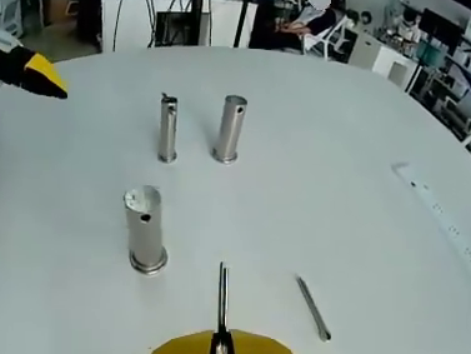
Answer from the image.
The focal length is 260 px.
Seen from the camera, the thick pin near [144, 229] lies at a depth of 14.3 cm.
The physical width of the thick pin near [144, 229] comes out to 2.0 cm.
